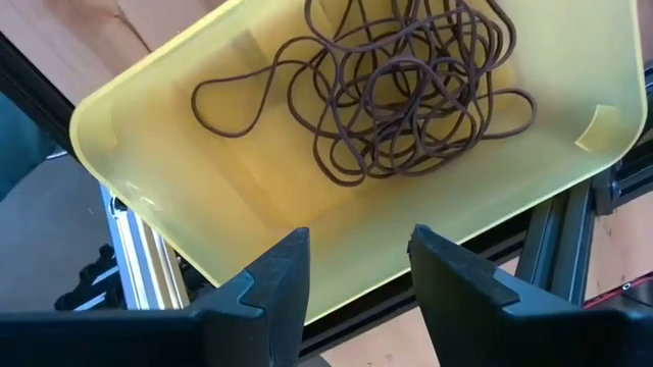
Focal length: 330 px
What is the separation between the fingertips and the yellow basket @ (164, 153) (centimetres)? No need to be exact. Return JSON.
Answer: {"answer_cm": 11}
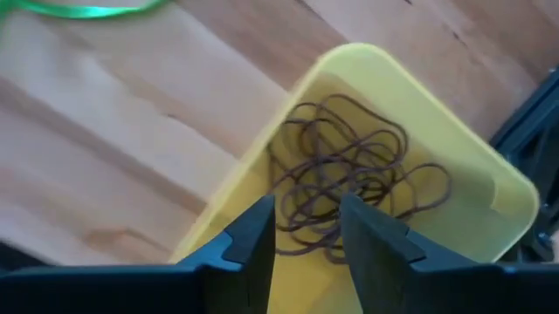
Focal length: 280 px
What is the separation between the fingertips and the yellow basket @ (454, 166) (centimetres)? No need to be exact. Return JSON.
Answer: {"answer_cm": 11}
